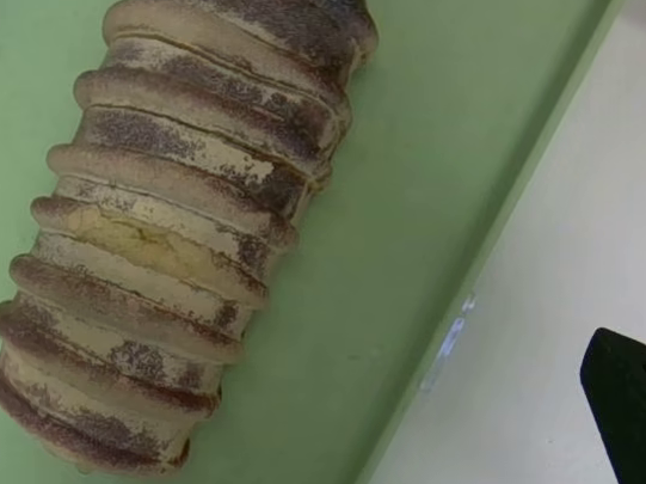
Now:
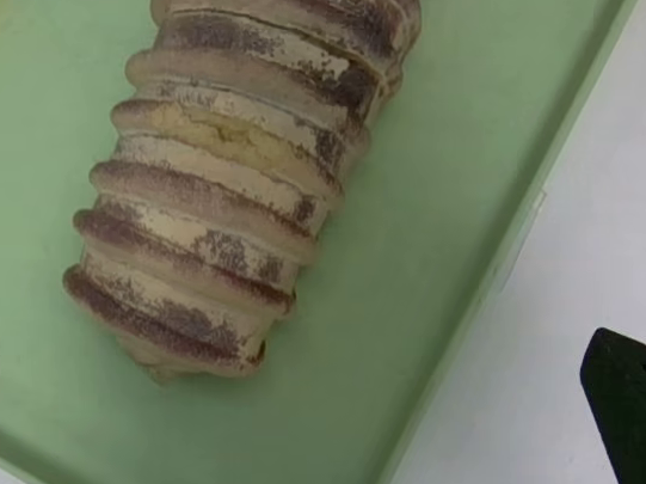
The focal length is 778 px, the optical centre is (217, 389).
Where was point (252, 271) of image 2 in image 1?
[171, 380]
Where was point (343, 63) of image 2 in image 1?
[267, 167]
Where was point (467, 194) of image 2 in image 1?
[399, 288]
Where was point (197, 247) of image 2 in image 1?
[114, 358]
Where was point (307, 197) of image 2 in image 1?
[229, 303]
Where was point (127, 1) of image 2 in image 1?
[55, 72]
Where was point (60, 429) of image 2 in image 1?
out of view
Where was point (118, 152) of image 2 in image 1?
[37, 249]
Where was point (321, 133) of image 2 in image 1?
[244, 238]
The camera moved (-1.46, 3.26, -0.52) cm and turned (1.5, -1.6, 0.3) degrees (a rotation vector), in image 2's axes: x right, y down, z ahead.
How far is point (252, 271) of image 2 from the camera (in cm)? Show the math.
Same point in image 1: (171, 380)
Lens distortion: small
Without the rotation = (171, 380) rotated by (-1.5, 1.6, -0.3) degrees = (193, 401)
Parallax in y = 401 - 271 = 130 px
Pixels from centre = 401 - 389 = 12 px
Depth = (focal length * move down - pixels from centre * move ahead) / parallax = (778 * 3.26 - 12 * (-0.52)) / 130 = (2536.28 - (-6.24)) / 130 = 2542.52 / 130 = 19.6 cm
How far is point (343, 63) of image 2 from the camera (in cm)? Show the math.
Same point in image 1: (267, 167)
Lens distortion: small
Without the rotation = (267, 167) rotated by (-1.5, 1.6, -0.3) degrees = (287, 188)
Parallax in y = 188 - 63 = 125 px
Pixels from centre = 188 - 389 = -201 px
Depth = (focal length * move down - pixels from centre * move ahead) / parallax = (778 * 3.26 - (-201) * (-0.52)) / 125 = (2536.28 - 104.52) / 125 = 2431.76 / 125 = 19.5 cm
